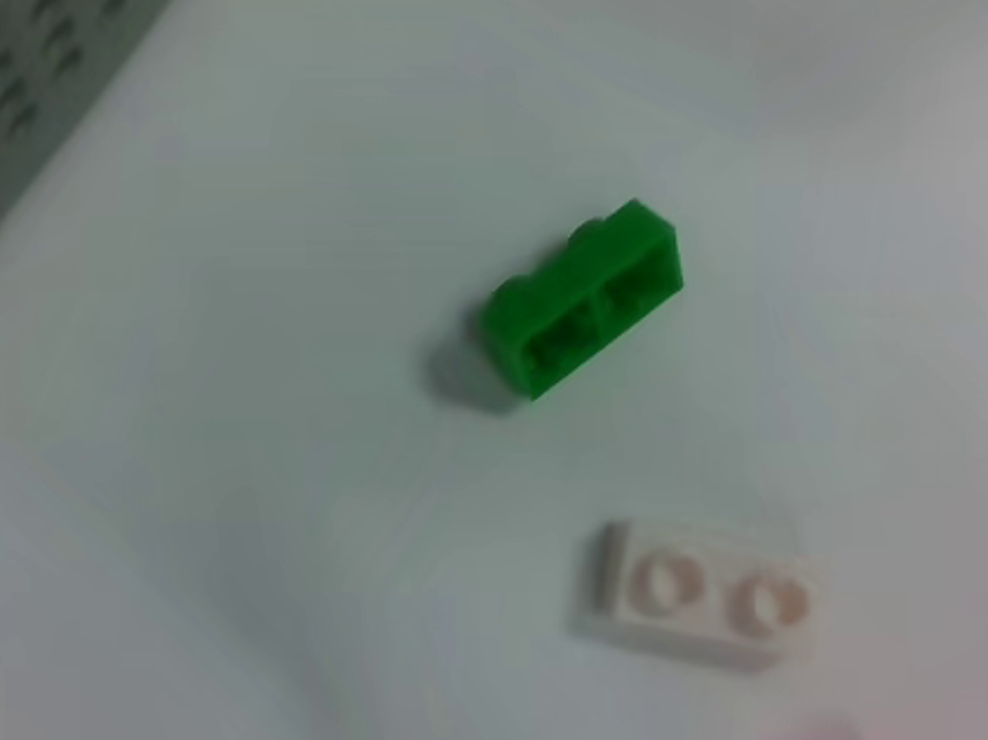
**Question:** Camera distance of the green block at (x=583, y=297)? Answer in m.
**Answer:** 0.220 meters.

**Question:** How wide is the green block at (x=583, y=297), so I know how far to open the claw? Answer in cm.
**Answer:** 1.7 centimeters.

